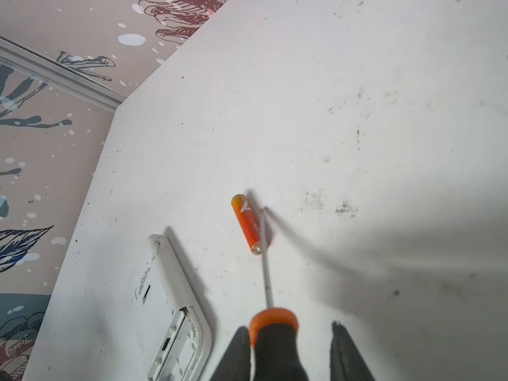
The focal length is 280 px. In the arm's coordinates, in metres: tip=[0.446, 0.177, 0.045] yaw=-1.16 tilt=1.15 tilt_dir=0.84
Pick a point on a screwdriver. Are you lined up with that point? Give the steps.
Screwdriver: pixel (273, 367)
Spot straight below the gripper: (287, 338)
Offset right in the picture: about 0.004 m
Offset up in the picture: about -0.007 m
Picture right, in the arm's axes = (cos(yaw), sin(yaw)) = (cos(-1.16), sin(-1.16)) = (0.399, -0.917)
Picture up, in the arm's axes = (-sin(yaw), cos(yaw)) = (0.917, 0.399)
Move = offset right * picture right + offset up * picture up = 0.004 * (0.399, -0.917) + (-0.007) * (0.917, 0.399) = (-0.005, -0.006) m
Goal = tip + move = (0.446, 0.177) + (-0.005, -0.006) = (0.441, 0.171) m
Distance to move = sqrt((-0.005)^2 + (-0.006)^2) = 0.008 m
Lined up (within 0.02 m)? 0.008 < 0.02, so yes
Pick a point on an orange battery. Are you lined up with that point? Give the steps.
Orange battery: pixel (248, 223)
Spot straight below the gripper: (287, 338)
Offset right in the picture: about -0.050 m
Offset up in the picture: about 0.057 m
Picture right, in the arm's axes = (cos(yaw), sin(yaw)) = (cos(-1.16), sin(-1.16)) = (0.399, -0.917)
Picture up, in the arm's axes = (-sin(yaw), cos(yaw)) = (0.917, 0.399)
Move = offset right * picture right + offset up * picture up = -0.050 * (0.399, -0.917) + 0.057 * (0.917, 0.399) = (0.032, 0.069) m
Goal = tip + move = (0.446, 0.177) + (0.032, 0.069) = (0.478, 0.246) m
Distance to move = sqrt(0.032^2 + 0.069^2) = 0.076 m
Lined up (within 0.02 m)? 0.076 >= 0.02, so no
